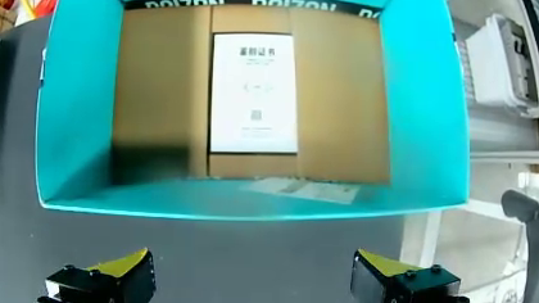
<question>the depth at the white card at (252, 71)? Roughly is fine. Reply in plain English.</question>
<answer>Seen from the camera, the white card at (252, 71) lies at a depth of 14 in.</answer>
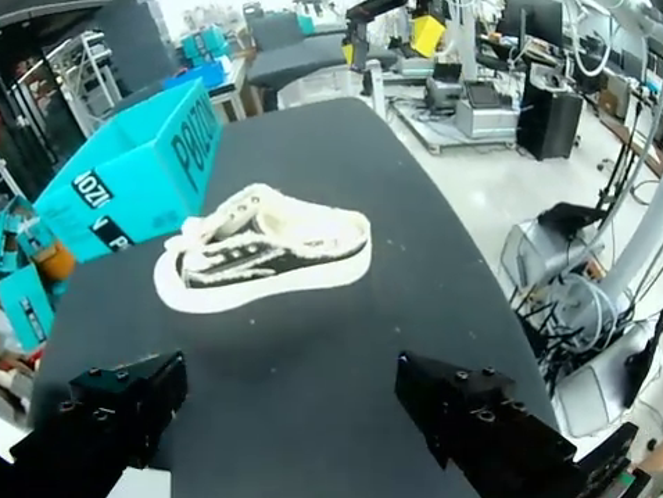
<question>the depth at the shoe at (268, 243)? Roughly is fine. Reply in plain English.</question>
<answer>Seen from the camera, the shoe at (268, 243) lies at a depth of 11 in.</answer>
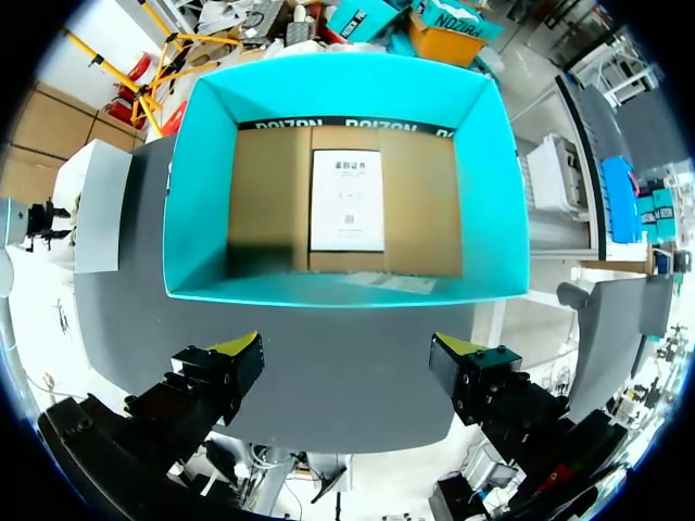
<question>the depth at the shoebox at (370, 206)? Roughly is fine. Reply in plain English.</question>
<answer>Seen from the camera, the shoebox at (370, 206) lies at a depth of 14 in.</answer>
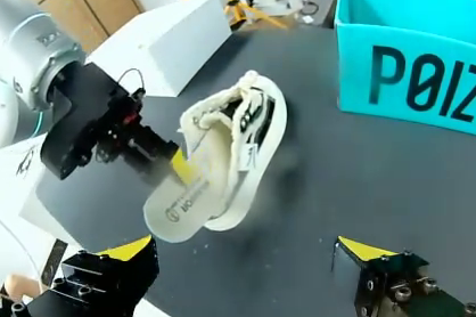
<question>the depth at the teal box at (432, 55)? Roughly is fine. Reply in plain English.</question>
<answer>Seen from the camera, the teal box at (432, 55) lies at a depth of 8 in.</answer>
